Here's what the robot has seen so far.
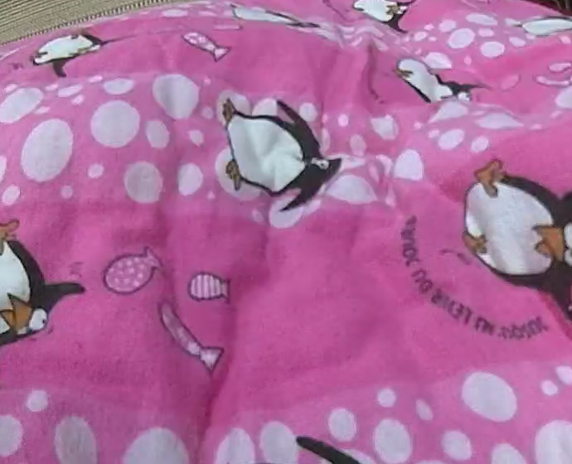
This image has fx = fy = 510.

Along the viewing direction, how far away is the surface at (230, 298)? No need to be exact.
6 inches
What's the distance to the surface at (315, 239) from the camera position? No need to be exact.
7 inches
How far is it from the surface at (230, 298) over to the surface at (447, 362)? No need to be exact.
3 inches
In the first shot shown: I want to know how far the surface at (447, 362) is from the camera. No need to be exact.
5 inches
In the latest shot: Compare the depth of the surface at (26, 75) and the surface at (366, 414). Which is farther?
the surface at (26, 75)
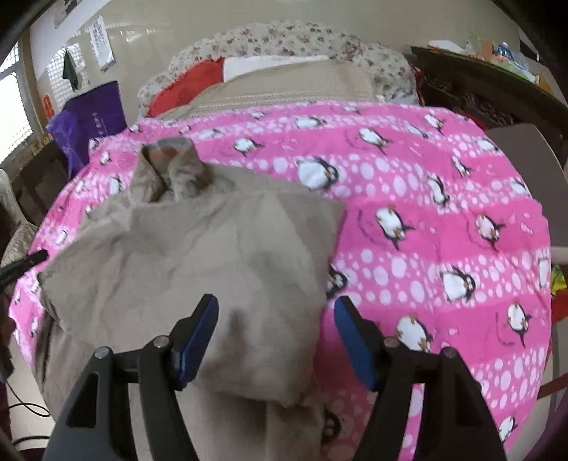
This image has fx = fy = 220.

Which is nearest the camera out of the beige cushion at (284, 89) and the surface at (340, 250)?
the surface at (340, 250)
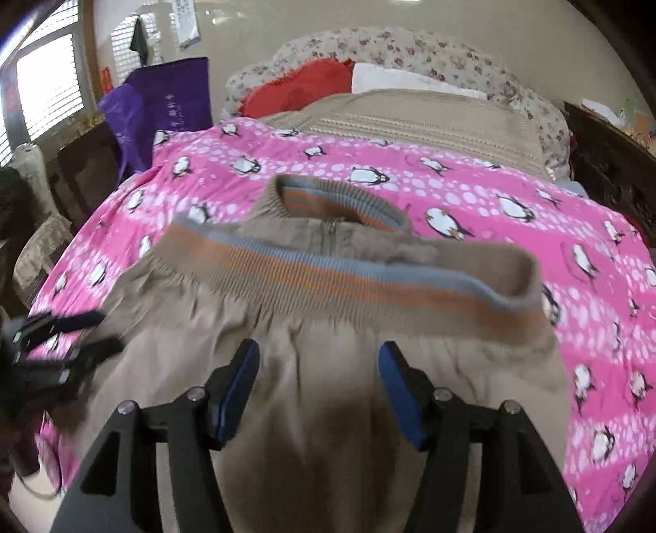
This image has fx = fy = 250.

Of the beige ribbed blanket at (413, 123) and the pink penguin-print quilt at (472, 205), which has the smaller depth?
the pink penguin-print quilt
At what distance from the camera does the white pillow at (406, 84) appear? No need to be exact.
20 inches
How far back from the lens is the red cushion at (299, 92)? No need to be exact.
24 inches
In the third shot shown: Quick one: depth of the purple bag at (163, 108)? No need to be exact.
17 inches
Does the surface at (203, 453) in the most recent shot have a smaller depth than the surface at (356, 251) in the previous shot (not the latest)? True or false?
true
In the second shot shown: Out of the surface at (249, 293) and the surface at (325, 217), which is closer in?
the surface at (249, 293)
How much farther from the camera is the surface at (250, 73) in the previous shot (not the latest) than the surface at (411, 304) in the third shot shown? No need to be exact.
17 inches
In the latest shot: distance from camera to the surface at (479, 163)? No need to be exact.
12 inches
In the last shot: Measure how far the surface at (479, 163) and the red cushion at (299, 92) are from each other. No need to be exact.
23 inches
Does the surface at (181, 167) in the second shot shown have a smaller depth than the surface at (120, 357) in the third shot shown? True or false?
false
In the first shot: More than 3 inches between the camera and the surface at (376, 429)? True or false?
true
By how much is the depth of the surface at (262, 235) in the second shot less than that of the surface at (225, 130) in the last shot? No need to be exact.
8 inches
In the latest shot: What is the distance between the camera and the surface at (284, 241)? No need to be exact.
8 inches
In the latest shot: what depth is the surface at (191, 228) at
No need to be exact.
9 inches
